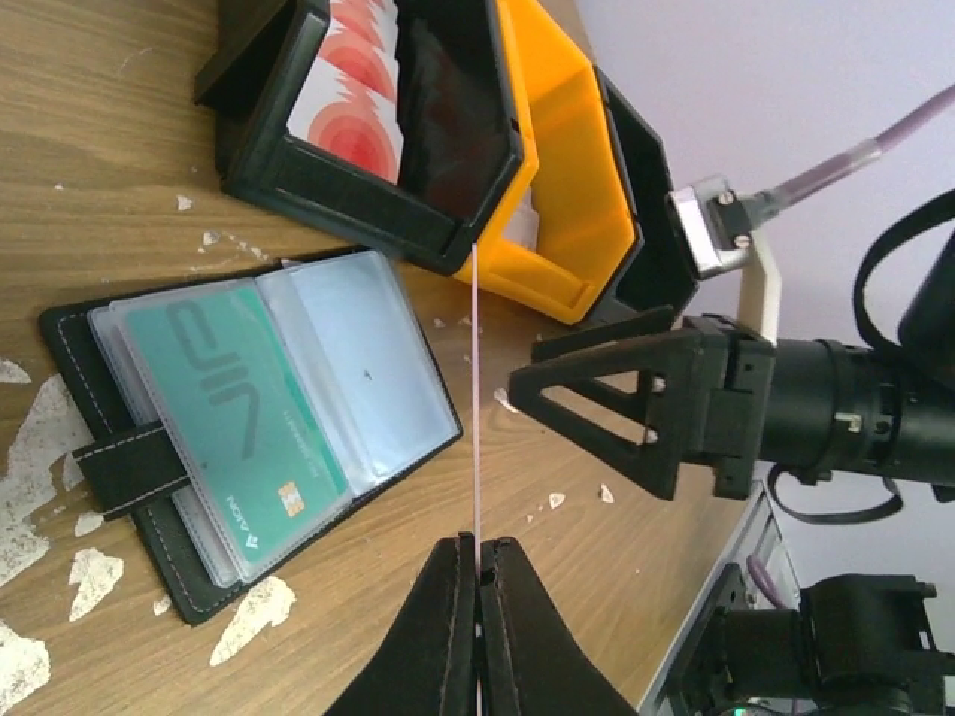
Question: How long would the teal credit card @ column 240, row 421 be if I held it up to a ruler? Report lengths in mm.
Answer: 93 mm

Question: Depth estimate for the card holder @ column 135, row 470, please. Report lengths in mm.
Answer: 164 mm

Question: What depth would a depth sensor at the camera report for the teal credit card @ column 240, row 421? Report lengths in mm.
Answer: 195 mm

